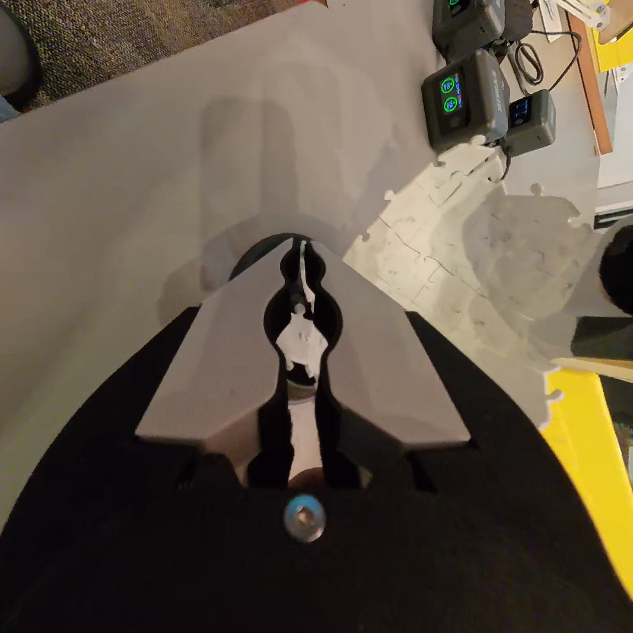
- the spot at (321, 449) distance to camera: 7.9 in
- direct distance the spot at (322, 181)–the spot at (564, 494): 7.5 in
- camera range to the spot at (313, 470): 7.7 in
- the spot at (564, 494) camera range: 2.4 in
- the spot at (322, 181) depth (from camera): 8.3 in
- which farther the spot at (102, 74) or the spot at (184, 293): the spot at (102, 74)
